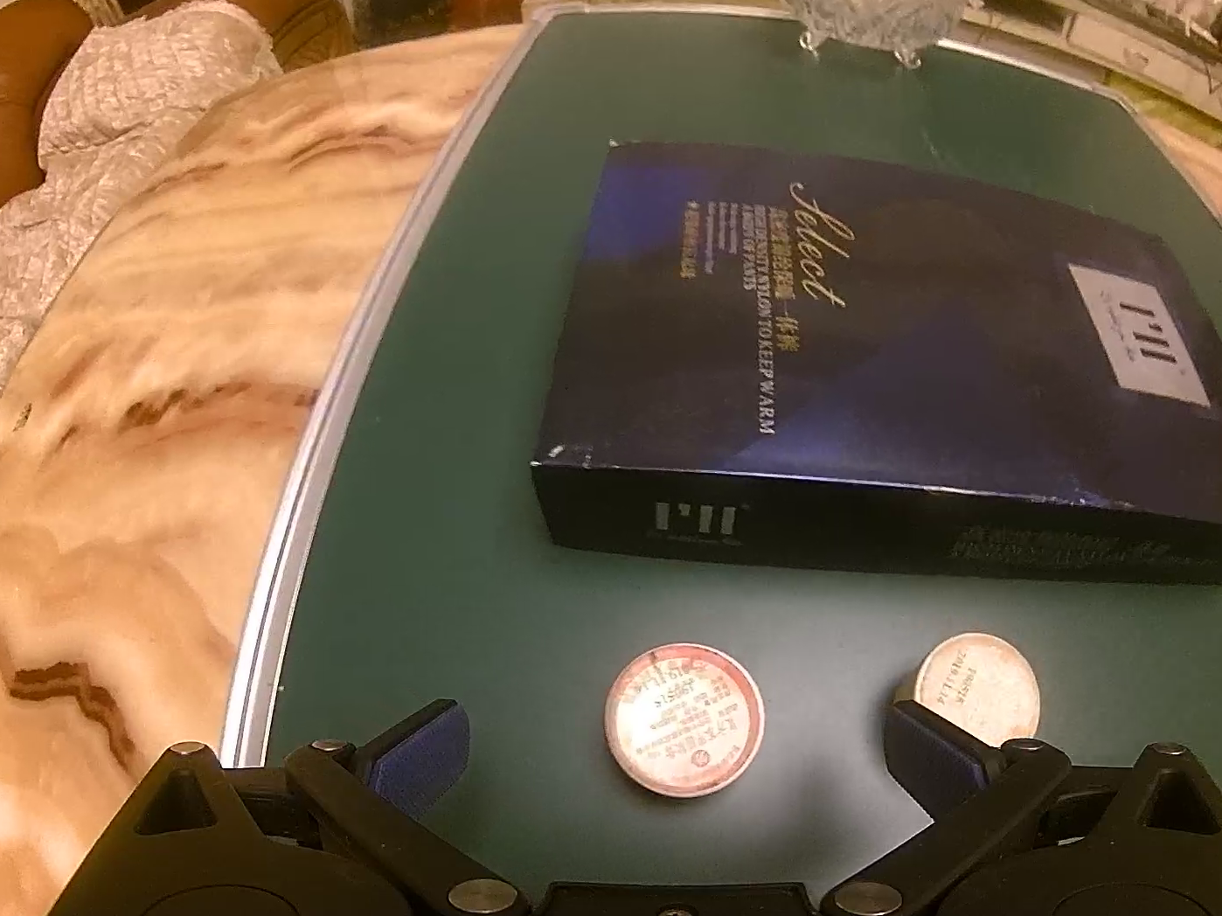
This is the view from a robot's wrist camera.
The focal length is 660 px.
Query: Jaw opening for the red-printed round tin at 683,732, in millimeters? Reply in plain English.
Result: The width across the red-printed round tin at 683,732 works out to 40 millimeters.
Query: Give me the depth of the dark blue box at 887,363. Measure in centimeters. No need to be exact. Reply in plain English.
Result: From the lens, the dark blue box at 887,363 is about 18 centimeters away.
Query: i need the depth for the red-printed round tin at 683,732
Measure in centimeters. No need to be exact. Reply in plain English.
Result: The range from the camera to the red-printed round tin at 683,732 is 16 centimeters.
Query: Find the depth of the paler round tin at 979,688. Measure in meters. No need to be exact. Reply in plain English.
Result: From where the picture was taken, the paler round tin at 979,688 is about 0.16 meters away.
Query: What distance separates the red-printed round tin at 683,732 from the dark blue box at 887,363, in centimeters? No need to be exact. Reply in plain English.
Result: Measured in 3D, the distance from the red-printed round tin at 683,732 to the dark blue box at 887,363 is 12 centimeters.
